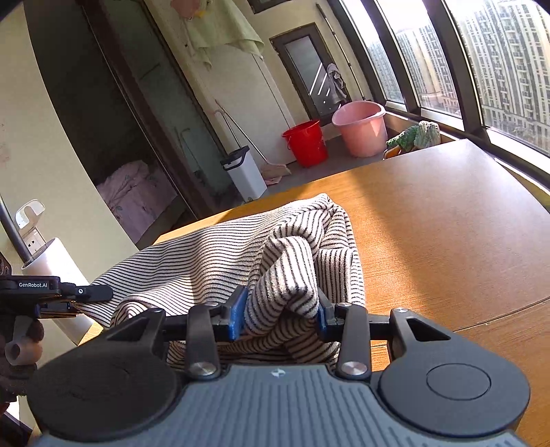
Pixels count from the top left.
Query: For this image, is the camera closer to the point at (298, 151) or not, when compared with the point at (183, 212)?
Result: Yes.
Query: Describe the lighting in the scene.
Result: Daylight comes in through the windows on the right.
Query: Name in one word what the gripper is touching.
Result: Cloth
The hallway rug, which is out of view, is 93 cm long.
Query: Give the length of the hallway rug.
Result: 93 cm
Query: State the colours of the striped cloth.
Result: Black and white
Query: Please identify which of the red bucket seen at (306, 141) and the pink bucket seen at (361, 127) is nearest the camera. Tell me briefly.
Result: Pretty sure it's the pink bucket.
